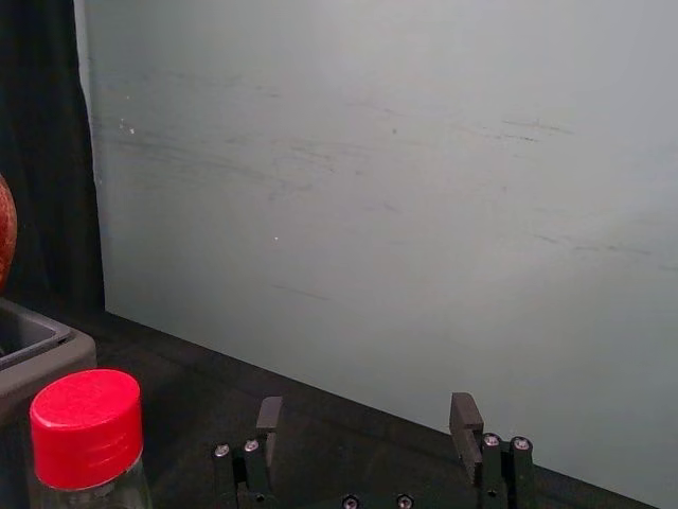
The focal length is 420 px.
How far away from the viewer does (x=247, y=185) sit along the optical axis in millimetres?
729

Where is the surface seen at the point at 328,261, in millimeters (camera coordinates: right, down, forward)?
(-16, 10, 716)

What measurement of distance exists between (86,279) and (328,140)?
596 mm

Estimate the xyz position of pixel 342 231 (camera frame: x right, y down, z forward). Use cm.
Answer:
(0.7, -3.9, 69.1)

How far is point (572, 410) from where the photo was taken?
63.7cm

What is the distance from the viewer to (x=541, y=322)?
617 mm

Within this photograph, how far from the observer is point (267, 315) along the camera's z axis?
79.6cm

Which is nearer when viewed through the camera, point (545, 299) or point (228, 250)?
point (545, 299)

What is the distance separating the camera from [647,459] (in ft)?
2.021

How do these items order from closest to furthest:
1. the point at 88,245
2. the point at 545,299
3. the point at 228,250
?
the point at 545,299, the point at 228,250, the point at 88,245

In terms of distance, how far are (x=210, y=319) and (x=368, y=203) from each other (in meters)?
0.421

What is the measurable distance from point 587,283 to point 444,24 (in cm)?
40.6

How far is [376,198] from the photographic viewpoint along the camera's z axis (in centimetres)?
65.5

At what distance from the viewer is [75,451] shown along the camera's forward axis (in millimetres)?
117

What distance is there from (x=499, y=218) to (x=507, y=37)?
9.37 inches

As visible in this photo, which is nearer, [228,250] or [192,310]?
[228,250]

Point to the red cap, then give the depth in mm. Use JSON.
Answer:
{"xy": [88, 427], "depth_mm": 117}

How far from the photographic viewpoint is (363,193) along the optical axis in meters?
0.660
